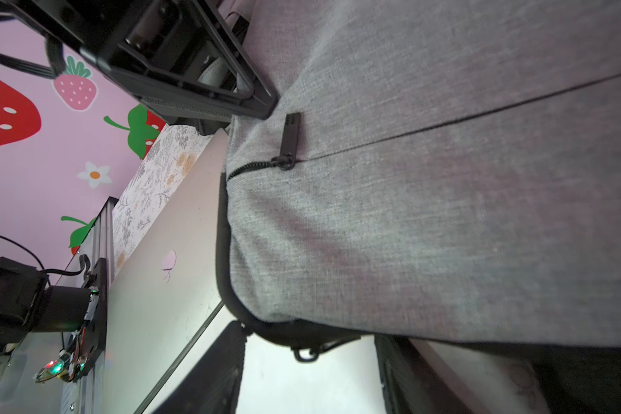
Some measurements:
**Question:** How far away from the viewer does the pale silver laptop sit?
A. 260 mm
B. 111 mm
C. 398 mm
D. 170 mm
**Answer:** A

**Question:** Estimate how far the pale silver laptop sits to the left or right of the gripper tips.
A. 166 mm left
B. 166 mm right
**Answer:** A

